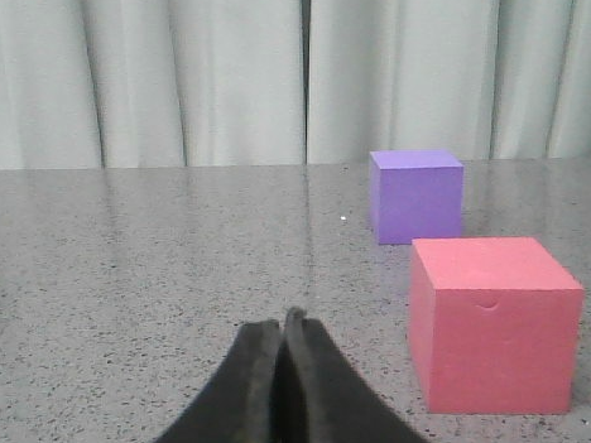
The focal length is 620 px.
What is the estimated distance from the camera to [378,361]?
0.319 metres

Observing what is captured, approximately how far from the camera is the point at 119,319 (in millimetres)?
369

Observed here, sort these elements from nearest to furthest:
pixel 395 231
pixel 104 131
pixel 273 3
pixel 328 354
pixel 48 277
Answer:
pixel 328 354, pixel 48 277, pixel 395 231, pixel 273 3, pixel 104 131

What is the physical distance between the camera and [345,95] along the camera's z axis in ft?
2.223

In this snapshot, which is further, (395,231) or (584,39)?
(584,39)

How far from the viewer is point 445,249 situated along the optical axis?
0.986ft

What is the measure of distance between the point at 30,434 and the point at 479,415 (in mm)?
196

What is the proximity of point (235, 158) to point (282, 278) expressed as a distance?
1.021 ft

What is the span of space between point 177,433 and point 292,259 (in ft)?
1.227

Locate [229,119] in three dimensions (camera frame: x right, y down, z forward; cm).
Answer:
(-7.4, -11.3, 68.8)

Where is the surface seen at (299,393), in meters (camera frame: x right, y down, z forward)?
(0.001, 0.025, 0.090)

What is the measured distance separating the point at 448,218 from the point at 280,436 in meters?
0.377

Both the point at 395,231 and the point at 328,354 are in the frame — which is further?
the point at 395,231

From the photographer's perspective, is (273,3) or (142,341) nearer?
(142,341)

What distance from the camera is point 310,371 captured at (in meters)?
0.093

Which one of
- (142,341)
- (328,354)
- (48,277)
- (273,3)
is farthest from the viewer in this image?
(273,3)

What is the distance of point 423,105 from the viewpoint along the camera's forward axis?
2.210 ft

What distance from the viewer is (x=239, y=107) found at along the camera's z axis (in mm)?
683

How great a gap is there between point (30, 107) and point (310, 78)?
0.303 meters

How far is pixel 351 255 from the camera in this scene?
45.4 cm

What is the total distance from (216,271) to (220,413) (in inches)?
14.01

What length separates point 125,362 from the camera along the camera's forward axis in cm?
32.3

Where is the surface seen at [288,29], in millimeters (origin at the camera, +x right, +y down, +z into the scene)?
(-7, -200, 651)
